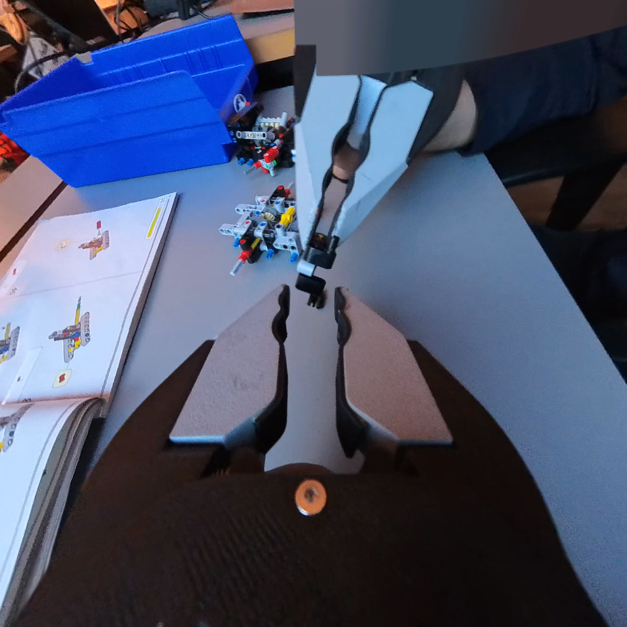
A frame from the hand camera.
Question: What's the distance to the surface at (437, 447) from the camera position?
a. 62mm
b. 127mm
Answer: a

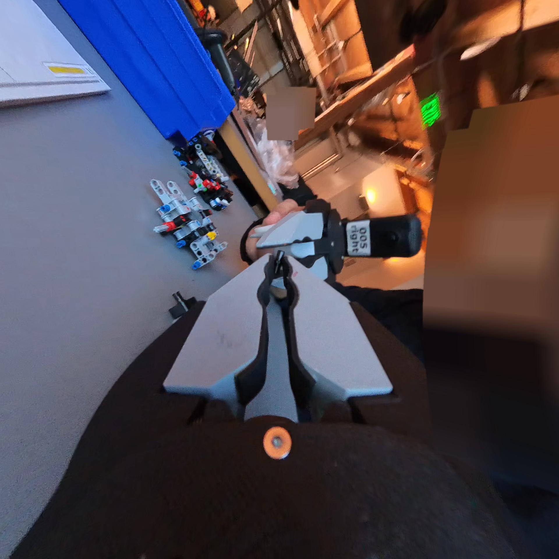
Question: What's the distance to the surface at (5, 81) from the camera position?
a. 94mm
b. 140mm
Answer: b

